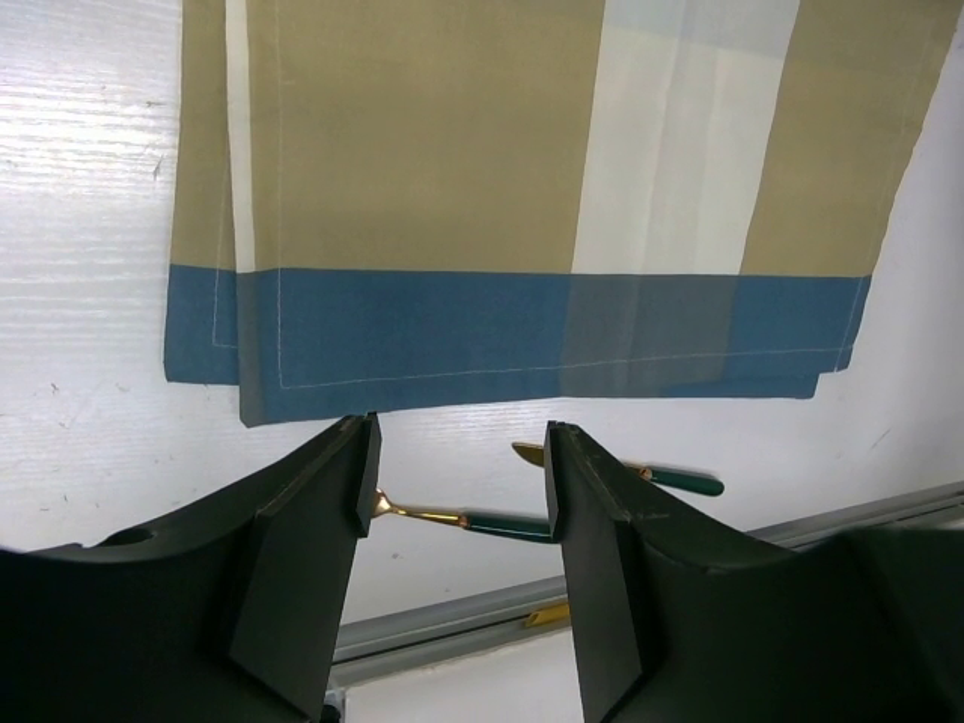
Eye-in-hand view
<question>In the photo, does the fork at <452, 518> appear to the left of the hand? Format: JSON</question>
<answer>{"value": true}</answer>
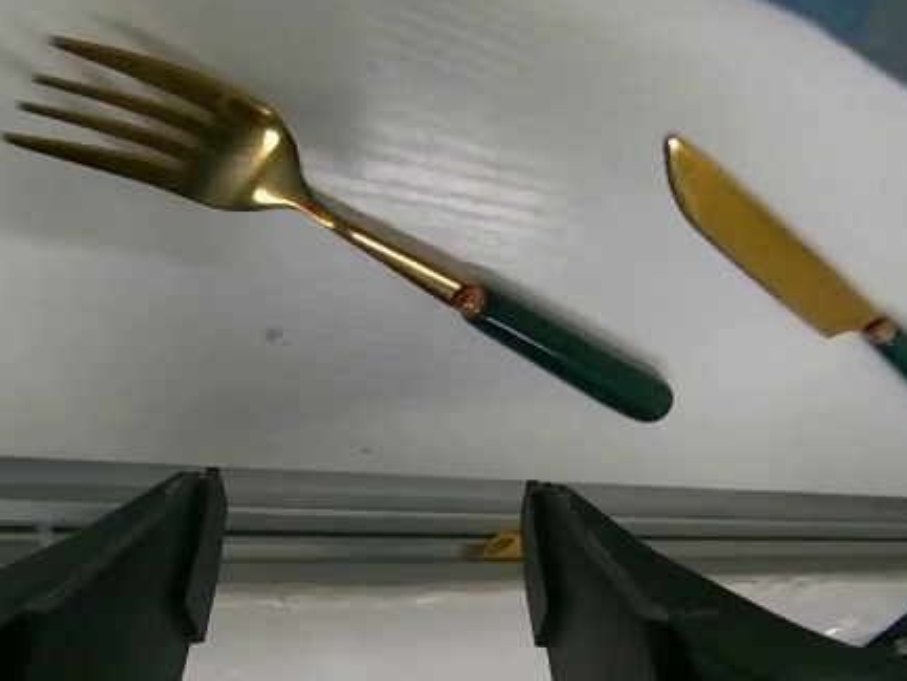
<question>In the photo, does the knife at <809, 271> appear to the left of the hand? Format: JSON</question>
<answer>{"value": false}</answer>
